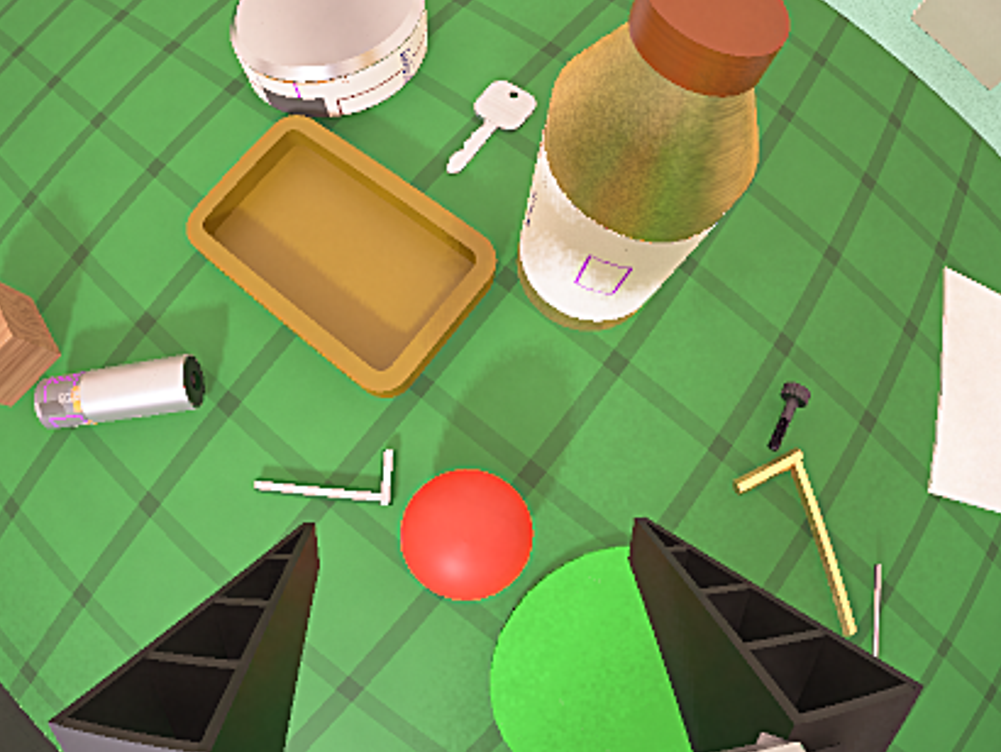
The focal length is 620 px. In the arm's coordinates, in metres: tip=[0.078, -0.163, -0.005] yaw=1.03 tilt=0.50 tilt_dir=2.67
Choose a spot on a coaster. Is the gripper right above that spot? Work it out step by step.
Coaster: at (584, 672)
Going straight down, the gripper lands at: (474, 538)
Error right in the image ≈ 0.040 m
Error up in the image ≈ -0.054 m
Image right, in the arm's axes = (cos(yaw), sin(yaw)) = (cos(1.03), sin(1.03)) = (0.515, 0.857)
Image up, in the arm's axes = (-sin(yaw), cos(yaw)) = (-0.857, 0.515)
Move = error right × image right + error up × image up = 0.040 × (0.515, 0.857) + (-0.054) × (-0.857, 0.515) = (0.067, 0.006) m
Goal = tip + move = (0.078, -0.163) + (0.067, 0.006) = (0.145, -0.157) m
Length of the move = √(0.067² + 0.006²) = 0.067 m
Lined up (within 0.02 m)? 0.067 ≥ 0.02, so no
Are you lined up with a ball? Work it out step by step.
Ball: at (467, 535)
Going straight down, the gripper lands at: (474, 538)
Error right in the image ≈ -0.002 m
Error up in the image ≈ 0.001 m
Image right, in the arm's axes = (cos(yaw), sin(yaw)) = (cos(1.03), sin(1.03)) = (0.515, 0.857)
Image up, in the arm's axes = (-sin(yaw), cos(yaw)) = (-0.857, 0.515)
Move = error right × image right + error up × image up = -0.002 × (0.515, 0.857) + 0.001 × (-0.857, 0.515) = (-0.002, -0.001) m
Goal = tip + move = (0.078, -0.163) + (-0.002, -0.001) = (0.076, -0.164) m
Length of the move = √((-0.002)² + (-0.001)²) = 0.002 m
Lined up (within 0.02 m)? 0.002 < 0.02, so yes
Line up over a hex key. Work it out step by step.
Hex key: at (340, 491)
Going straight down, the gripper lands at: (474, 538)
Error right in the image ≈ -0.047 m
Error up in the image ≈ 0.014 m
Image right, in the arm's axes = (cos(yaw), sin(yaw)) = (cos(1.03), sin(1.03)) = (0.515, 0.857)
Image up, in the arm's axes = (-sin(yaw), cos(yaw)) = (-0.857, 0.515)
Move = error right × image right + error up × image up = -0.047 × (0.515, 0.857) + 0.014 × (-0.857, 0.515) = (-0.036, -0.033) m
Goal = tip + move = (0.078, -0.163) + (-0.036, -0.033) = (0.042, -0.196) m
Length of the move = √((-0.036)² + (-0.033)²) = 0.049 m
Lined up to begin with (within 0.02 m)? 0.049 ≥ 0.02, so no
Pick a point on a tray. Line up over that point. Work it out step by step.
Tray: at (343, 252)
Going straight down, the gripper lands at: (474, 538)
Error right in the image ≈ -0.049 m
Error up in the image ≈ 0.105 m
Image right, in the arm's axes = (cos(yaw), sin(yaw)) = (cos(1.03), sin(1.03)) = (0.515, 0.857)
Image up, in the arm's axes = (-sin(yaw), cos(yaw)) = (-0.857, 0.515)
Move = error right × image right + error up × image up = -0.049 × (0.515, 0.857) + 0.105 × (-0.857, 0.515) = (-0.115, 0.012) m
Goal = tip + move = (0.078, -0.163) + (-0.115, 0.012) = (-0.037, -0.151) m
Length of the move = √((-0.115)² + 0.012²) = 0.116 m
Lined up to begin with (within 0.02 m)? 0.116 ≥ 0.02, so no
